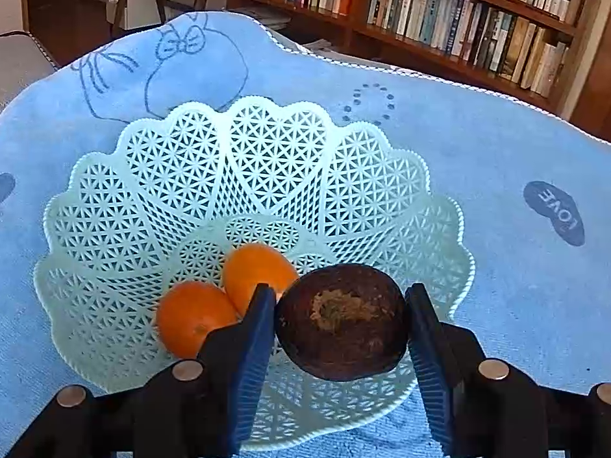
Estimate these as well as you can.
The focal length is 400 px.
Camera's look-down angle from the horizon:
46°
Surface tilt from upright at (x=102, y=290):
46°
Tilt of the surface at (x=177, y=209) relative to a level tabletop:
35°
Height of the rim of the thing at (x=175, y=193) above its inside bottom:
1.9in
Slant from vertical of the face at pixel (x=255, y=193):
56°
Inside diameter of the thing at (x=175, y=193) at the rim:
8.1in
